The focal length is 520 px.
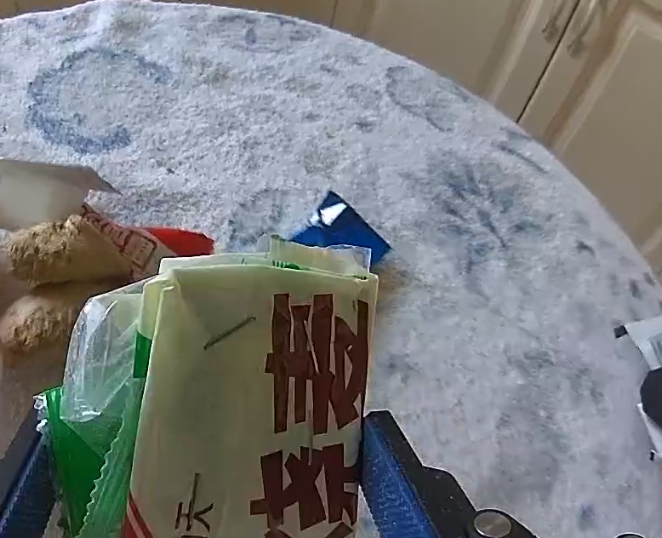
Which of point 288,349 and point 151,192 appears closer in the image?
point 288,349

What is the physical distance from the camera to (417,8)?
81.8cm

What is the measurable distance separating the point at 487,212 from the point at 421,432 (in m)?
0.100

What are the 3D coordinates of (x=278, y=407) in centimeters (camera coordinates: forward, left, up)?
(10.1, 1.0, -2.7)

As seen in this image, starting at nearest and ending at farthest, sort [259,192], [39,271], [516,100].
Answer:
1. [39,271]
2. [259,192]
3. [516,100]

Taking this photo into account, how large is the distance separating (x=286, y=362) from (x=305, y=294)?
0.048ft

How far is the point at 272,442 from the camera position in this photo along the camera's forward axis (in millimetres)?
99

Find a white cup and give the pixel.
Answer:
(38, 193)

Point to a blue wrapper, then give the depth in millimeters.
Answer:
(336, 224), 180 millimeters

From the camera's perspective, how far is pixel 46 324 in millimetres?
117

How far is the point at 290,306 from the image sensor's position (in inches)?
4.16

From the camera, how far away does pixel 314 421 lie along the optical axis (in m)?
0.105

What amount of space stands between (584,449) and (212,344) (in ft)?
0.469

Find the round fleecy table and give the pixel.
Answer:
[210,95]

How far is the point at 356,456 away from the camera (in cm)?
10.9

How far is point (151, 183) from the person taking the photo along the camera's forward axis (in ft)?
0.614

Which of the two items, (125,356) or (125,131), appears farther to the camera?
(125,131)

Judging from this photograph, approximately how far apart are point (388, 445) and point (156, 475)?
0.045 metres

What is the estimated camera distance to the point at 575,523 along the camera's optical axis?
151 millimetres

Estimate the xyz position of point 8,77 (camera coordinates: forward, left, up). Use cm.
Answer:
(20.6, 14.7, 9.4)
